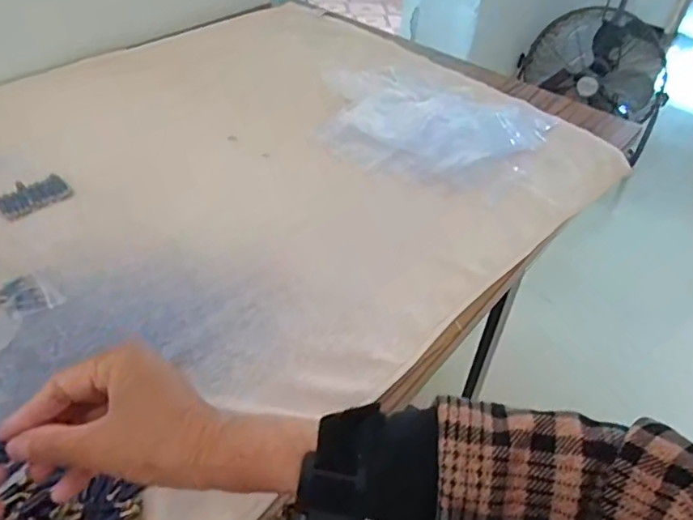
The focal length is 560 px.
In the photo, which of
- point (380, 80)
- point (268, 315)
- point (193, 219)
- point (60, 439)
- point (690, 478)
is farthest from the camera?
point (380, 80)

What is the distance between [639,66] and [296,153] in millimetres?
1796

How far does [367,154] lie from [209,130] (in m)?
0.194

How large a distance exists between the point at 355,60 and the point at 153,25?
0.306 meters

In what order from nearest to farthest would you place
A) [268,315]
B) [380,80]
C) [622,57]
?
[268,315]
[380,80]
[622,57]

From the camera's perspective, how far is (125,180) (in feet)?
2.045

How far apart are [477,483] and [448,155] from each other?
0.471 metres

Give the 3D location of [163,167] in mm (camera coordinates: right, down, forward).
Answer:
(-205, -104, 642)

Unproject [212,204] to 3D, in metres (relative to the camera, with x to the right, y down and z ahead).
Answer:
(-0.142, -0.059, 0.606)

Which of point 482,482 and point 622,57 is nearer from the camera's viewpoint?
point 482,482

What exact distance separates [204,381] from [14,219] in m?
0.285

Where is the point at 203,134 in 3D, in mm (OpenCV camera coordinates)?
(-172, -151, 686)

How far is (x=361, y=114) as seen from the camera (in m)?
0.729

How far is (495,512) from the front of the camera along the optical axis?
27.5 centimetres

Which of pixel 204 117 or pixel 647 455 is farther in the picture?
pixel 204 117

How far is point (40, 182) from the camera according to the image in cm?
60.8

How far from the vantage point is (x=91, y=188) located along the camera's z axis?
2.007ft

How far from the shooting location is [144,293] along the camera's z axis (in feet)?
1.675

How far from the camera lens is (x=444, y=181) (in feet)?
2.064

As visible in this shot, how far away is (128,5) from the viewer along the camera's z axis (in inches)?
32.35

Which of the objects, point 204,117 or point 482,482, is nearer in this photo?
point 482,482

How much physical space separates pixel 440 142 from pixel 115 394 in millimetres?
504

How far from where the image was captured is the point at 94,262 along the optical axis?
21.02 inches
